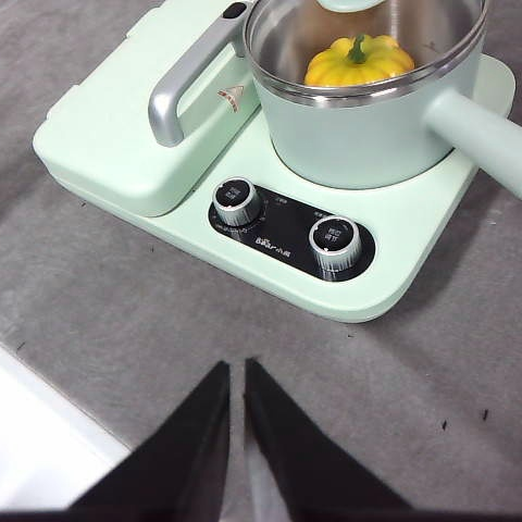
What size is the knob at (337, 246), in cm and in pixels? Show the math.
Real size: about 3.6 cm
Endpoints: (328, 218), (345, 268)
Size in the image = sqrt((345 - 328)^2 + (268 - 218)^2) = 53 px
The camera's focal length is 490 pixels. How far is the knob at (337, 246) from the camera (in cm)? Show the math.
Depth = focal length * real size / size in the image = 490 * 3.6 / 53 = 33.3 cm
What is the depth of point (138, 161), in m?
0.392
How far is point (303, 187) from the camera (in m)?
0.377
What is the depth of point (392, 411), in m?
0.326
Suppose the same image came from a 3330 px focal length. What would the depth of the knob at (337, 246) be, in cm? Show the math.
Depth = focal length * real size / size in the image = 3330 * 3.6 / 53 = 226.2 cm
